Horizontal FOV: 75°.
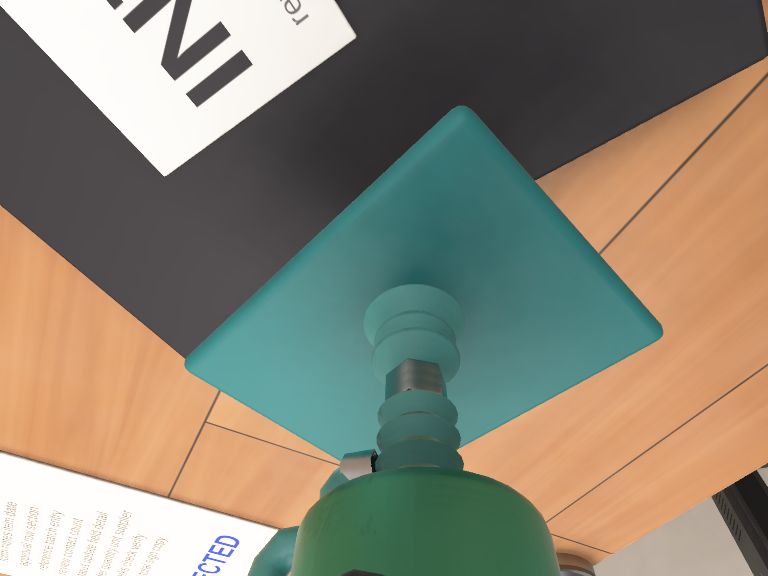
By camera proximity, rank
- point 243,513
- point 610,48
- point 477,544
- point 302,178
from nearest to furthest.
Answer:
1. point 477,544
2. point 610,48
3. point 302,178
4. point 243,513

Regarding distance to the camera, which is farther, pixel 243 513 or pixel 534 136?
pixel 243 513

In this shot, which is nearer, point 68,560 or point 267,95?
point 267,95

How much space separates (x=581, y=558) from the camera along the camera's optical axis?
37.5 cm

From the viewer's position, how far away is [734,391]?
26.6 centimetres

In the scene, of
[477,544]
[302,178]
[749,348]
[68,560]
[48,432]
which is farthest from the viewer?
[68,560]

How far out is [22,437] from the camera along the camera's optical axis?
0.999ft

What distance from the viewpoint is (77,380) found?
0.895ft

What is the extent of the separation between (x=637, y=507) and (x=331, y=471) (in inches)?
8.10

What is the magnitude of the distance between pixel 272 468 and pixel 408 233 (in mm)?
257

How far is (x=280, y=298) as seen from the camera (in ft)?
0.391

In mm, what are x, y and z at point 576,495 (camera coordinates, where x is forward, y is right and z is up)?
(327, 126, -136)

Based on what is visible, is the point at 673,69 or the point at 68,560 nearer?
the point at 673,69

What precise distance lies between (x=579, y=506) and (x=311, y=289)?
301mm

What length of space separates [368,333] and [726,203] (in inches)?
6.62

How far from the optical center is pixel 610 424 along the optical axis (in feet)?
0.933

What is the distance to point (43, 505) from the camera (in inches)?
13.57

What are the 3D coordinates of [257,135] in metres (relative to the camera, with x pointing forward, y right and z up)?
(0.162, -0.041, 0.049)

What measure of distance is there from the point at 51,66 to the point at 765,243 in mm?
274

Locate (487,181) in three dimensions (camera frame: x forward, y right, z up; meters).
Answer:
(0.100, 0.021, 0.021)

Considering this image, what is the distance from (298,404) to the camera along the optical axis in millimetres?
142

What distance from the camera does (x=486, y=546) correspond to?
0.061m

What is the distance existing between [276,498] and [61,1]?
0.980 feet
